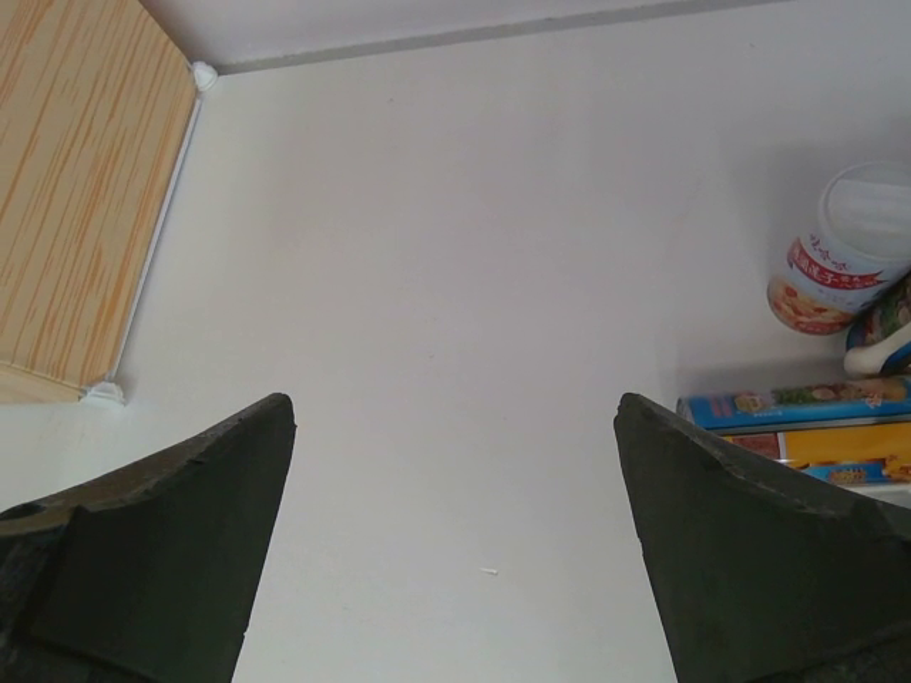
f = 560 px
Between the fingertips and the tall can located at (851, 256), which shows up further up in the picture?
The tall can located at (851, 256) is further up in the picture.

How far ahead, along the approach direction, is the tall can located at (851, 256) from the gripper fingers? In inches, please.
That'd be 6.0 inches.

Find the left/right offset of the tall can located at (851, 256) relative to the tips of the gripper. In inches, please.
Approximately 9.0 inches right.

